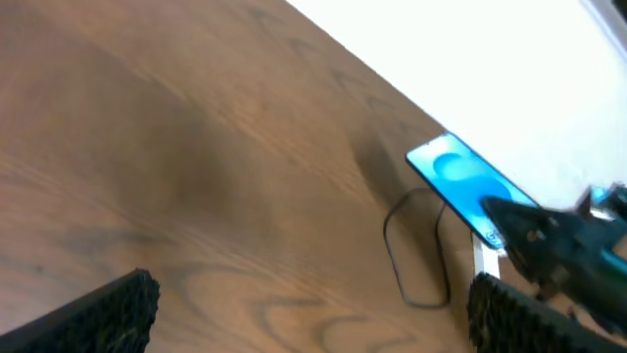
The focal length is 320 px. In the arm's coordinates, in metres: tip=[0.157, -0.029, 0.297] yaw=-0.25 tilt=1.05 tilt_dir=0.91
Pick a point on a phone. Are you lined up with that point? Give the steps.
Phone: at (458, 173)
Spot straight below the gripper: (142, 319)
Offset right in the image: about 0.272 m
Offset up in the image: about 0.161 m
Image right, in the arm's axes = (cos(yaw), sin(yaw)) = (cos(-0.25), sin(-0.25)) = (0.969, -0.247)
Image up, in the arm's axes = (-sin(yaw), cos(yaw)) = (0.247, 0.969)
Move = offset right * image right + offset up * image up = 0.272 * (0.969, -0.247) + 0.161 * (0.247, 0.969) = (0.303, 0.089) m
Goal = tip + move = (0.157, -0.029) + (0.303, 0.089) = (0.460, 0.060) m
Distance to move = sqrt(0.303^2 + 0.089^2) = 0.316 m
Lined up (within 0.02 m)? 0.316 >= 0.02, so no
